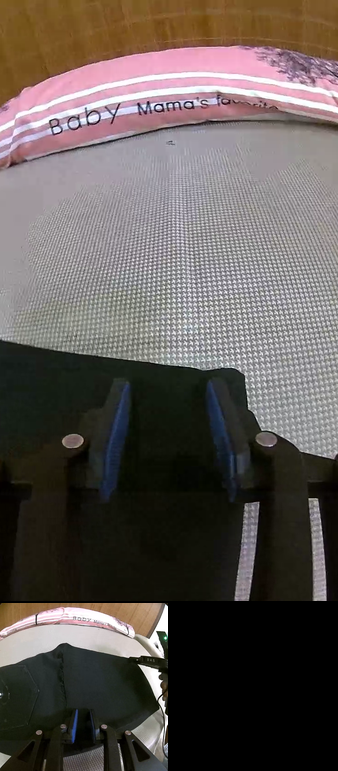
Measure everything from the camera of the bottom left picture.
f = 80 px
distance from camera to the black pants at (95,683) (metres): 0.159
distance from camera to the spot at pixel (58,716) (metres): 0.114
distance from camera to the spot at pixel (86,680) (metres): 0.157
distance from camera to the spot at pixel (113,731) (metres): 0.066
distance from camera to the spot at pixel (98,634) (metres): 0.311
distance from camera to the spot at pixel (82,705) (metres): 0.132
